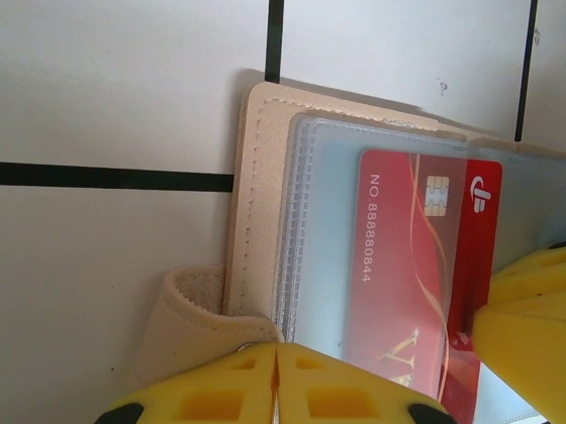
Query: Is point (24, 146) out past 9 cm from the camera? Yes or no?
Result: no
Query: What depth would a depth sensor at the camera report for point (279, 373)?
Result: about 7.6 cm
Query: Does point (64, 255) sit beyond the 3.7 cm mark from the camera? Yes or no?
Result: yes
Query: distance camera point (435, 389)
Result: about 12.0 cm
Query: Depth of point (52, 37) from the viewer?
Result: about 6.9 cm
